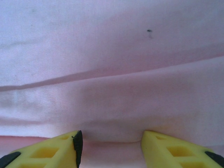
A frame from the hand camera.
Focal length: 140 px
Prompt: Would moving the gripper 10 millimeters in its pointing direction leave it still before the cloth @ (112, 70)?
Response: Yes

